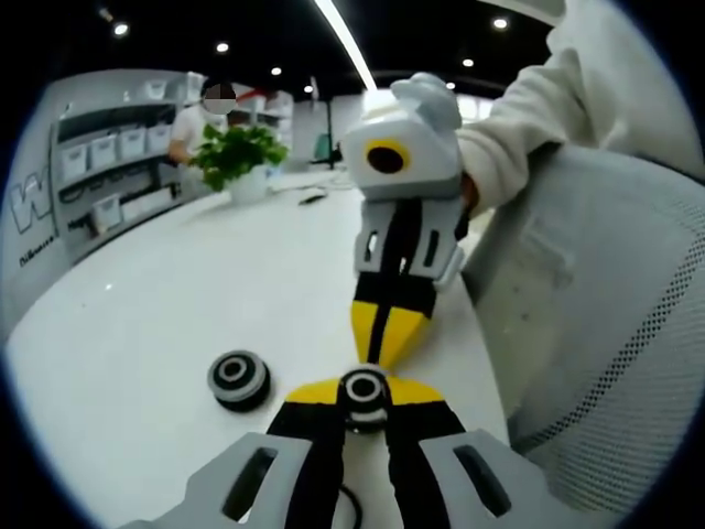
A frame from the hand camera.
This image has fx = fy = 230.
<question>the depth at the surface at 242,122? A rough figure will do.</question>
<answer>Looks like 274 centimeters.</answer>
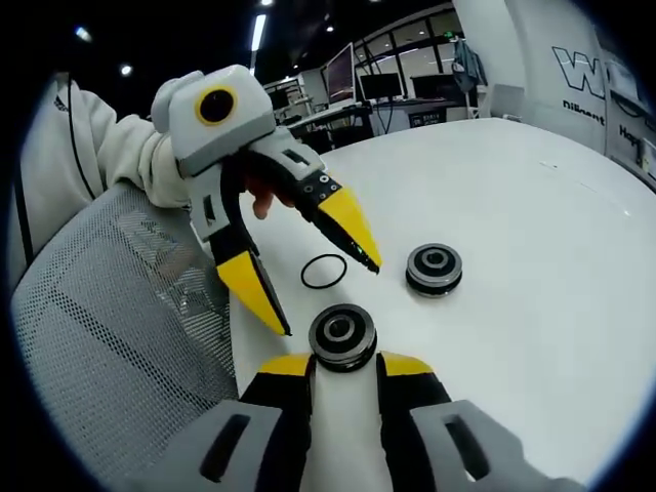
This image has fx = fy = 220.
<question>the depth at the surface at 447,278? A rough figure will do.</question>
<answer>Looks like 13 centimeters.</answer>
